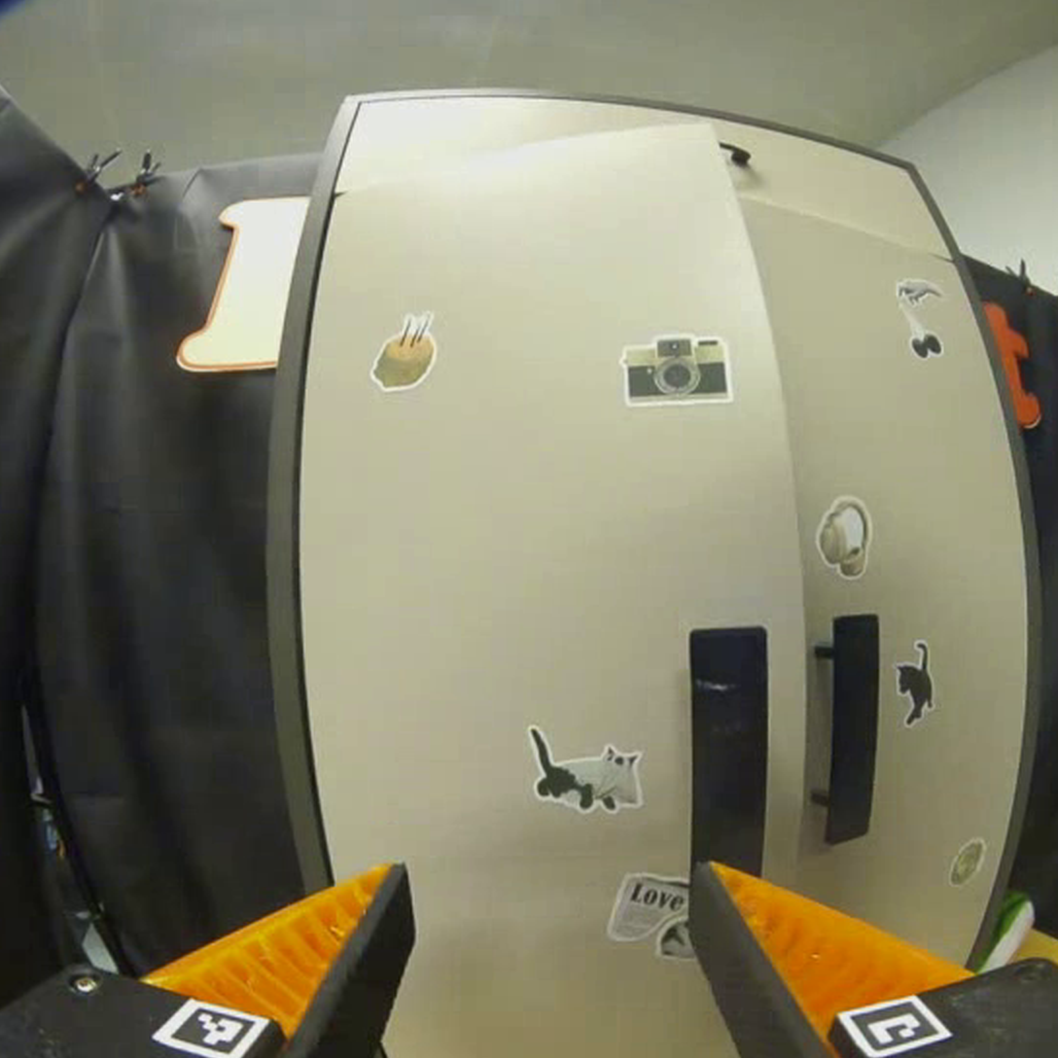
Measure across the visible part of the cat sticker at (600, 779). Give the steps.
True size ~ 4.5 cm
Endpoints: (537, 765), (640, 788)
Apparent size = sqrt((640 - 537)**2 + (788 - 765)**2) = 106 px
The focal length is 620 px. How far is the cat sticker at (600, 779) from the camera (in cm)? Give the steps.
Depth = focal length * true size / apparent size = 620 * 4.5 / 106 = 26.3 cm
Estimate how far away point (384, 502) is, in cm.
27.9
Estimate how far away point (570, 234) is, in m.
0.269
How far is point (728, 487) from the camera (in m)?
0.247
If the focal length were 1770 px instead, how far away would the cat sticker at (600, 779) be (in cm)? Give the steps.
Depth = focal length * true size / apparent size = 1770 * 4.5 / 106 = 75.1 cm
